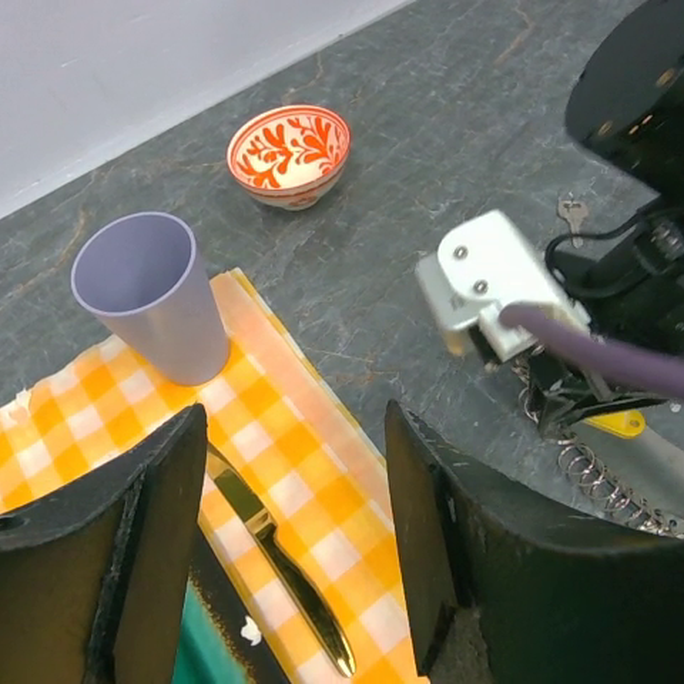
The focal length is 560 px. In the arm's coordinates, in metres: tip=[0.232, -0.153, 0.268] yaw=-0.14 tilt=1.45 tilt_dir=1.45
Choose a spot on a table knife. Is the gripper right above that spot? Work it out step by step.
Table knife: pixel (241, 498)
Spot straight below the gripper: (371, 579)
Error right in the picture ≈ -0.090 m
Error up in the picture ≈ 0.058 m
Picture right, in the arm's axes = (cos(yaw), sin(yaw)) = (cos(-0.14), sin(-0.14)) = (0.990, -0.140)
Picture up, in the arm's axes = (-sin(yaw), cos(yaw)) = (0.140, 0.990)
Move = error right × picture right + error up × picture up = -0.090 × (0.990, -0.140) + 0.058 × (0.140, 0.990) = (-0.081, 0.070) m
New position = tip + move = (0.232, -0.153) + (-0.081, 0.070) = (0.151, -0.083) m
Distance to move = √((-0.081)² + 0.070²) = 0.107 m
Lined up (within 0.02 m)? 0.107 ≥ 0.02, so no
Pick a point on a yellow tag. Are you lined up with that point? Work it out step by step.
Yellow tag: pixel (627, 423)
Spot straight below the gripper: (371, 579)
Error right in the picture ≈ 0.181 m
Error up in the picture ≈ 0.091 m
Picture right, in the arm's axes = (cos(yaw), sin(yaw)) = (cos(-0.14), sin(-0.14)) = (0.990, -0.140)
Picture up, in the arm's axes = (-sin(yaw), cos(yaw)) = (0.140, 0.990)
Move = error right × picture right + error up × picture up = 0.181 × (0.990, -0.140) + 0.091 × (0.140, 0.990) = (0.192, 0.065) m
New position = tip + move = (0.232, -0.153) + (0.192, 0.065) = (0.424, -0.088) m
Distance to move = √(0.192² + 0.065²) = 0.203 m
Lined up (within 0.02 m)? 0.203 ≥ 0.02, so no
